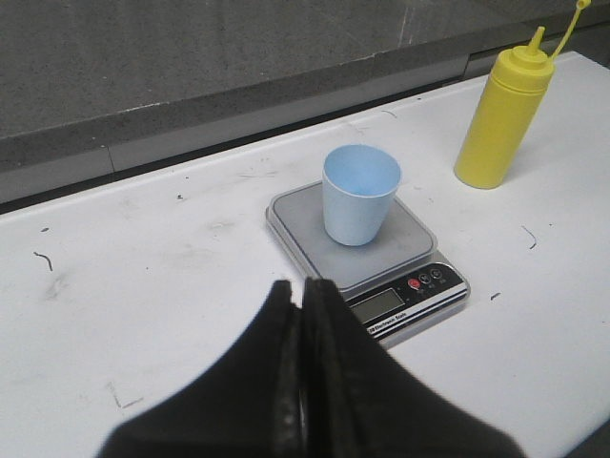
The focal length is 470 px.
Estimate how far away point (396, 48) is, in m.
0.665
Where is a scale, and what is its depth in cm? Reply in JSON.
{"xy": [395, 281], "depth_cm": 46.7}
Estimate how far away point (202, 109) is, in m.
0.568
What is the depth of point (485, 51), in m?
0.767
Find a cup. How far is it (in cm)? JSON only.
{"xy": [360, 176], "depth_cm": 47.7}
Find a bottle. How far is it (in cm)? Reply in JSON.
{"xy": [521, 72], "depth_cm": 50.0}
